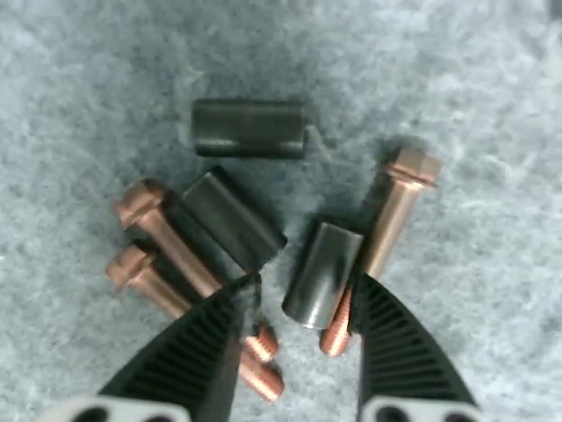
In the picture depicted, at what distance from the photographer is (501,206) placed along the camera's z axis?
131 millimetres

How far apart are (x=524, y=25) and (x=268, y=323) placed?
128mm

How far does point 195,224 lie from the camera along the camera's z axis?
13.7 centimetres

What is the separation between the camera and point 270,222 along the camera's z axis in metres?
0.126

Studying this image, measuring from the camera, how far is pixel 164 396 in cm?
7.8

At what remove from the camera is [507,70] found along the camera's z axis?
0.125 metres

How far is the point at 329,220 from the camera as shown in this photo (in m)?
0.131

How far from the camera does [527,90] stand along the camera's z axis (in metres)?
0.125

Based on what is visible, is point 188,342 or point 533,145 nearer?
point 188,342

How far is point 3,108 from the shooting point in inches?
5.26

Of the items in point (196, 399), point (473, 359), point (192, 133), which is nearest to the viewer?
point (196, 399)

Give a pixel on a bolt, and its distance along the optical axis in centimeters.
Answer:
[392,212], 12.5 centimeters

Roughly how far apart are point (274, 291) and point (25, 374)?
101mm

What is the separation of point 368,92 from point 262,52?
0.036 metres

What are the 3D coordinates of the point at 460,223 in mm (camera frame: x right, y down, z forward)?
(57, 4, 133)

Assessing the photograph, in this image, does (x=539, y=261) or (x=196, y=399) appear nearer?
(x=196, y=399)

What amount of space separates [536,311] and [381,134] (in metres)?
0.081

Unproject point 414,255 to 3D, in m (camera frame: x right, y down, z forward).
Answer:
(0.042, 0.015, 0.135)
